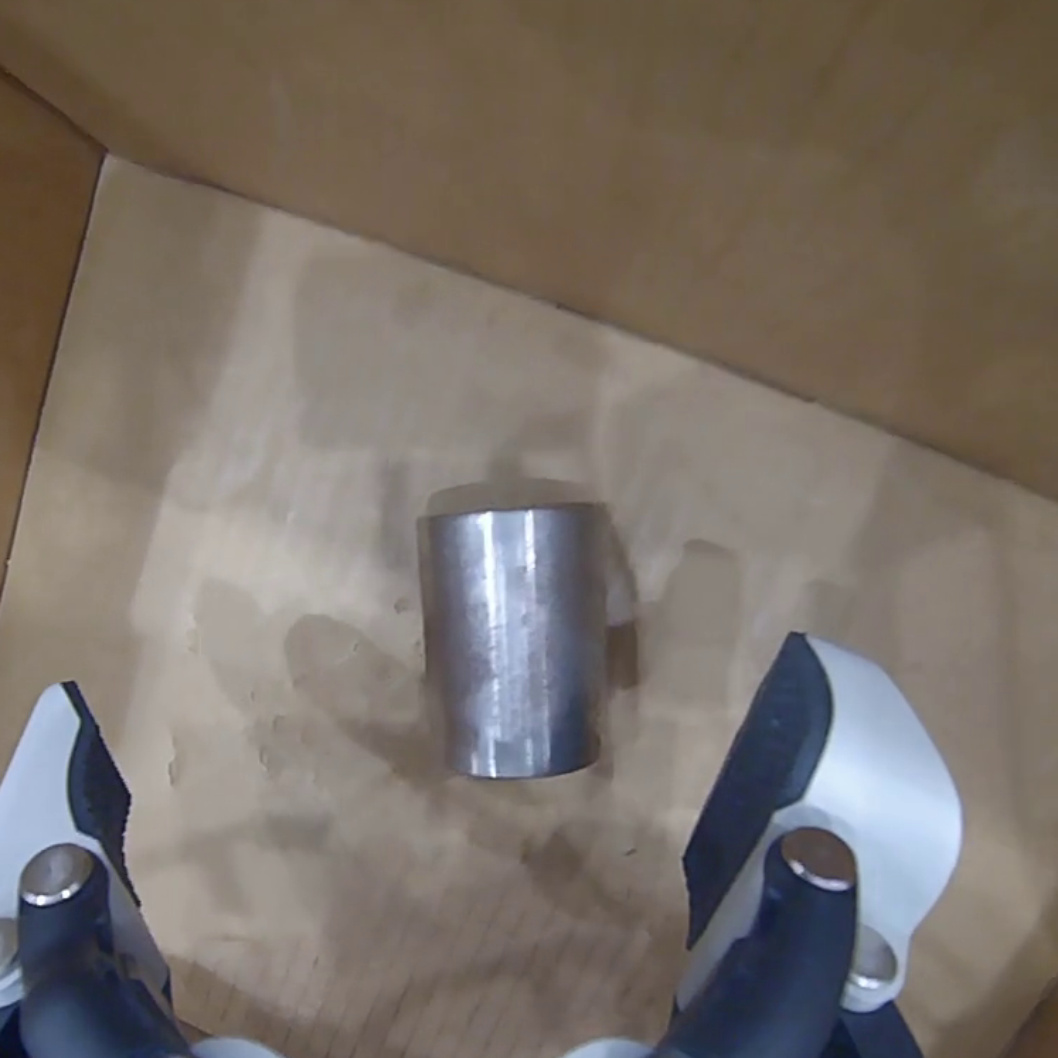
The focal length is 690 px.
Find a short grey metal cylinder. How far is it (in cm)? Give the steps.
Position in the image: (514, 639)
Opposite edges: (513, 508), (518, 777)
Apparent span = √((518 − 513)² + (777 − 508)²) = 269 px
True span ≈ 5.3 cm
Depth = focal length × true span ÷ apparent span = 690 × 5.3 ÷ 269 = 13.6 cm
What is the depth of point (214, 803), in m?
0.185
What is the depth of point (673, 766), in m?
0.164
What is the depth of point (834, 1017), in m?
0.066
